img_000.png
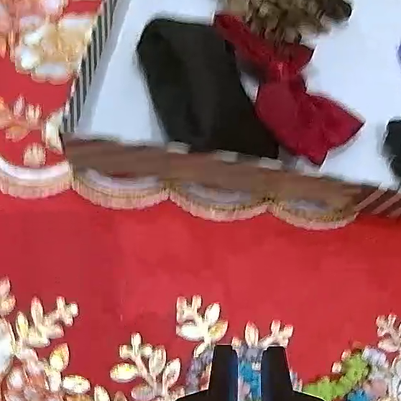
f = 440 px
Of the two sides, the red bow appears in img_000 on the right.
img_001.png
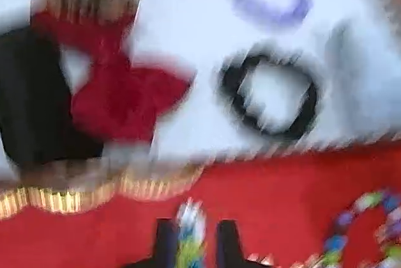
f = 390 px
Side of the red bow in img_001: left.
